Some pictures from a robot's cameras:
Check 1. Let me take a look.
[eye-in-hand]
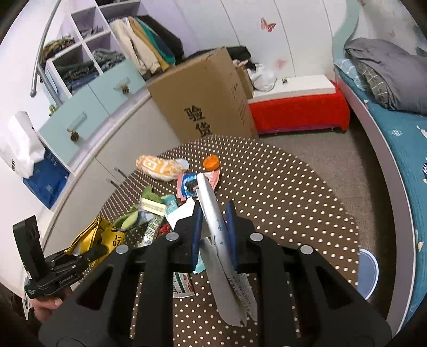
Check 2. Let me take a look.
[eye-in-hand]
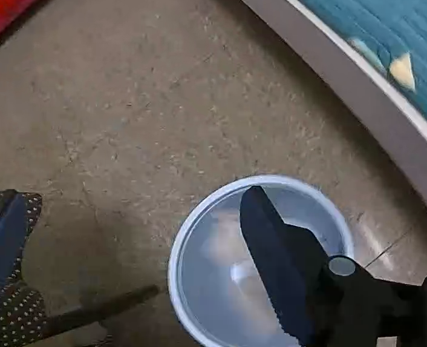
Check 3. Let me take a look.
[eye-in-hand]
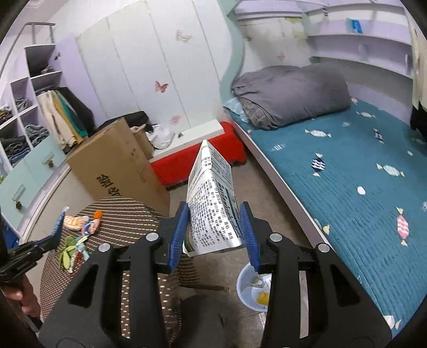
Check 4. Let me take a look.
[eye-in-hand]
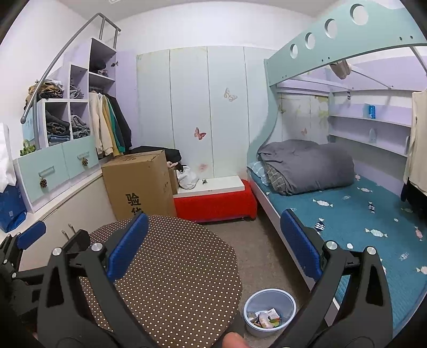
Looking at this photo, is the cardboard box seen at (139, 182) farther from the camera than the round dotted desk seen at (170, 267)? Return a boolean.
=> True
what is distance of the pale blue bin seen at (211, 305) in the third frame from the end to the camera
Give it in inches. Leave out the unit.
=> 23
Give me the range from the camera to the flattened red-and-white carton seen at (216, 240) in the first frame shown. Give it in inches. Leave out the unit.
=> 4
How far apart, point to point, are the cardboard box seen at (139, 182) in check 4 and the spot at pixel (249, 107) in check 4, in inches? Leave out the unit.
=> 51
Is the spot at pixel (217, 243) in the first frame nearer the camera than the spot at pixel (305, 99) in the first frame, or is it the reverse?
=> spot at pixel (217, 243) in the first frame
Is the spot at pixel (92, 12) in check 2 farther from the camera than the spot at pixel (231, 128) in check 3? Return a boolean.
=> False
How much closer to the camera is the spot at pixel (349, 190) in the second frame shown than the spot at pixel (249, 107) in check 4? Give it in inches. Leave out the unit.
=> 37
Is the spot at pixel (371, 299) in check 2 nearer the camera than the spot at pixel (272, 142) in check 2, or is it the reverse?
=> spot at pixel (371, 299) in check 2
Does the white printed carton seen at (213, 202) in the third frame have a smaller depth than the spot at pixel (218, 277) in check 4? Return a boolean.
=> True
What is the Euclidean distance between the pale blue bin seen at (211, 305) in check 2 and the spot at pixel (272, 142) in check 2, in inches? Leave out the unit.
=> 14
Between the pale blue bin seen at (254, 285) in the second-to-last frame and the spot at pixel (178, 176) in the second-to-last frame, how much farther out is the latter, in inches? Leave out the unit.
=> 31
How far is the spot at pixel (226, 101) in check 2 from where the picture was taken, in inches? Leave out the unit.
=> 33
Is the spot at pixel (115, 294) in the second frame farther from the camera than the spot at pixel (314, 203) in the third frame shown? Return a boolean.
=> True
